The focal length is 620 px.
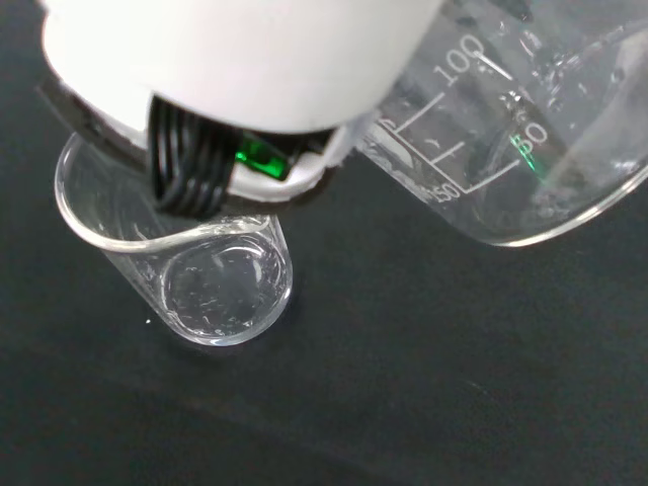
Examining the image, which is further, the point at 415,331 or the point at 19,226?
the point at 19,226

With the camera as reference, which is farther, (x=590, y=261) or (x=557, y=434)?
(x=590, y=261)

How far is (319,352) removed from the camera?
0.884 ft

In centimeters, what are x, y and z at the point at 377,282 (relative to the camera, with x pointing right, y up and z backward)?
(2.3, -1.8, -28.4)

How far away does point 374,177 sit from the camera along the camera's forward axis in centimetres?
31.3

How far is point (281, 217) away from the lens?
1.005 ft

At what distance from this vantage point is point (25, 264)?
305mm

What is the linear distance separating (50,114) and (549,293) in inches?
11.07

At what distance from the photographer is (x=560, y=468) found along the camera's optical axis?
0.783ft

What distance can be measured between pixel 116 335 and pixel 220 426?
66 millimetres

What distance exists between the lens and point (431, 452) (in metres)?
0.245

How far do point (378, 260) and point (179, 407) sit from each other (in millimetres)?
109

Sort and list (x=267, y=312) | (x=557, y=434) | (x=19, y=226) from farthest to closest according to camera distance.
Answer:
(x=19, y=226)
(x=267, y=312)
(x=557, y=434)

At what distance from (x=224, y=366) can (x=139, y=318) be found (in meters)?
0.048

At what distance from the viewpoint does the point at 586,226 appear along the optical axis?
11.37 inches

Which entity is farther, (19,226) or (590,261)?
(19,226)

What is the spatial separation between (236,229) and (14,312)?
0.111 m

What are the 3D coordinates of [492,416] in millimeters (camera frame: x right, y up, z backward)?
(67, -70, -250)

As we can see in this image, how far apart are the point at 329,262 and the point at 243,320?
0.048m

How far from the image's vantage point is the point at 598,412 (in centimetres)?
24.7

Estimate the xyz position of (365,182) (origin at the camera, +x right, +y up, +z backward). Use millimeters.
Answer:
(19, 31, -312)

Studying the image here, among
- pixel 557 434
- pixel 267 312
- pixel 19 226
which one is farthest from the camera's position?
pixel 19 226

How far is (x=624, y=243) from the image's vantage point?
0.927 ft
